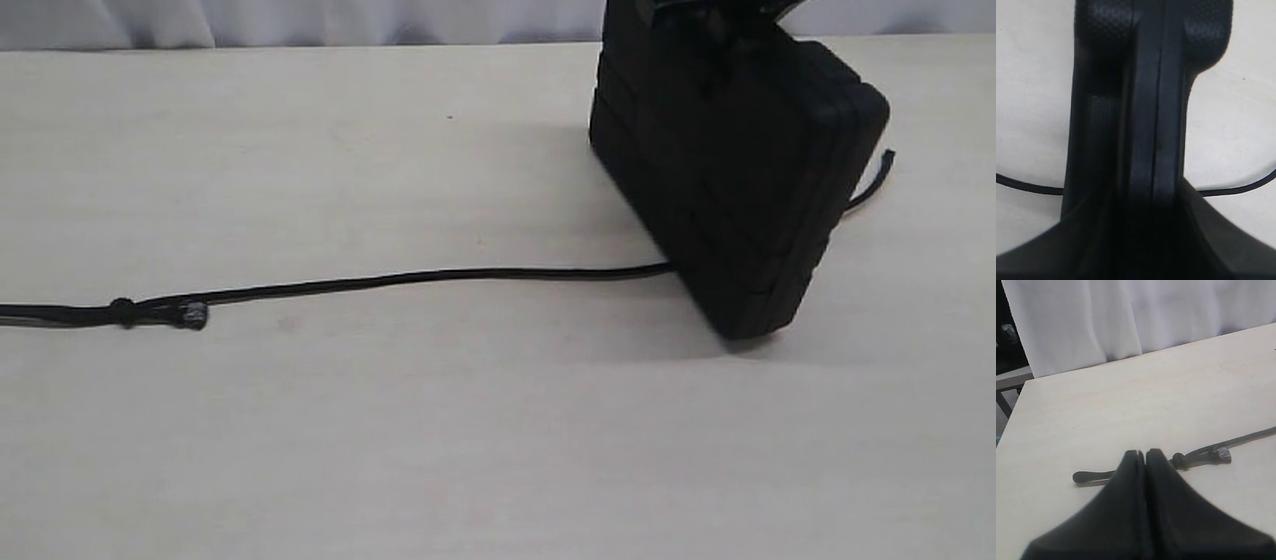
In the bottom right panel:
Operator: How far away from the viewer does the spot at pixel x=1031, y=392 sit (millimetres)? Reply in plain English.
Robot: It's roughly 639mm from the lens.
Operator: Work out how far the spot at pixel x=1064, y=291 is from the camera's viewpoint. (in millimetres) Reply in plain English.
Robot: That's 585mm.
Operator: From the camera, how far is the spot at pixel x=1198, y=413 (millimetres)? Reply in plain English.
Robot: 449mm, roughly.
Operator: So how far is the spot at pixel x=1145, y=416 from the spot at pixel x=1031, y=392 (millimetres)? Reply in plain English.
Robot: About 300mm, straight-line.
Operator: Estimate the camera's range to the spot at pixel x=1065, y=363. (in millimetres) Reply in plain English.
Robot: It's 681mm away.
